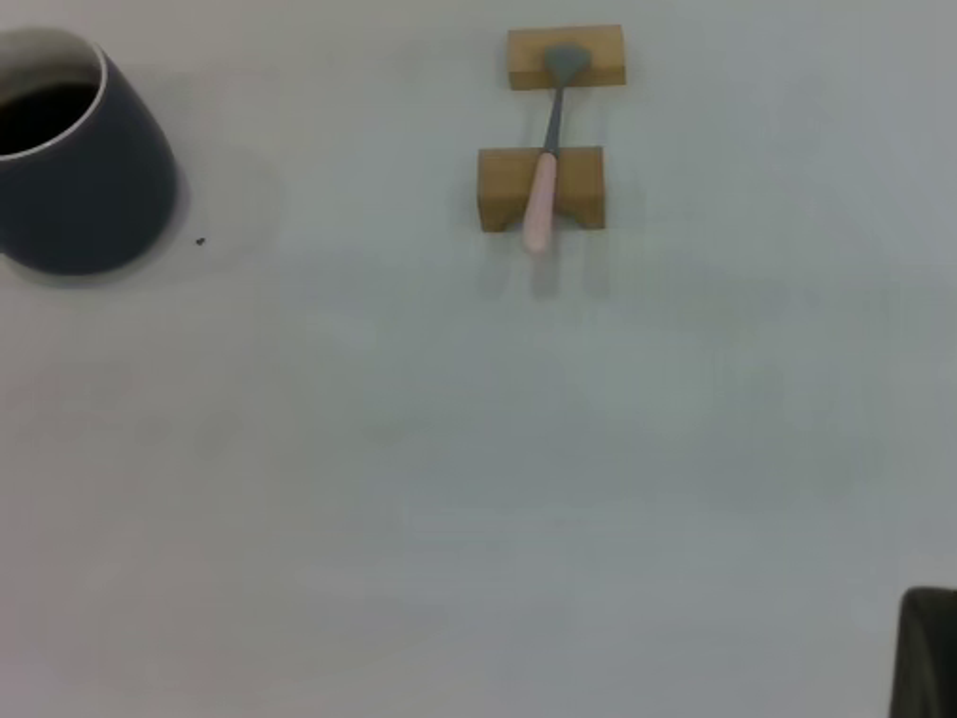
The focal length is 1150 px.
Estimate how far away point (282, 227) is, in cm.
55.6
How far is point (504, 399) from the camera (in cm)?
51.4
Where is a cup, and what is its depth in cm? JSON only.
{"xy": [78, 163], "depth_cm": 49.2}
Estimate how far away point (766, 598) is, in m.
0.471
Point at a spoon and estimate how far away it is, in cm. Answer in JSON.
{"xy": [545, 176], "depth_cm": 52.9}
